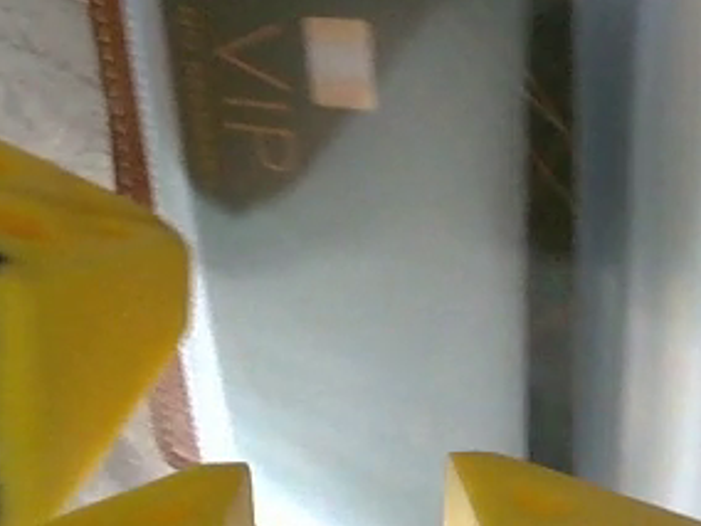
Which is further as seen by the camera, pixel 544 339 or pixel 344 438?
pixel 344 438

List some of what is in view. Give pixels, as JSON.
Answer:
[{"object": "clear sleeve", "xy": [386, 359]}]

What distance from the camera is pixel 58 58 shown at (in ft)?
0.52

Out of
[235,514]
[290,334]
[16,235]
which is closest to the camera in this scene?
[235,514]

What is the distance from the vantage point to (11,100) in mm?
169

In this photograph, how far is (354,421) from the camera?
5.43 inches

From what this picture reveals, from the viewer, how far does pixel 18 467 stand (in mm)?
104

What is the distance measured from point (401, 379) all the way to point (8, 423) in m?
0.05

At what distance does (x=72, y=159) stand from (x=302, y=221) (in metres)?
0.06

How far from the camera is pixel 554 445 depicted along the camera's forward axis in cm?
12.3

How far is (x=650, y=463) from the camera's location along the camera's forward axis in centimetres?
12.2

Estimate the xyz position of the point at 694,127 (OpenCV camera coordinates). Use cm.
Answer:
(3.6, -1.4, 10.1)

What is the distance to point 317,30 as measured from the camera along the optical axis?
4.40 inches

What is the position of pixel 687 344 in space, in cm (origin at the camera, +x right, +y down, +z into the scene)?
(3.9, 0.9, 11.3)

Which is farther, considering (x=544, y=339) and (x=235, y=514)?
(x=544, y=339)

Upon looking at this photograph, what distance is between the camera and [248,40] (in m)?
0.12

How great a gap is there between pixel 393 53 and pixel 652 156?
0.100 ft

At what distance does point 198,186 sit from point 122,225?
0.02 metres
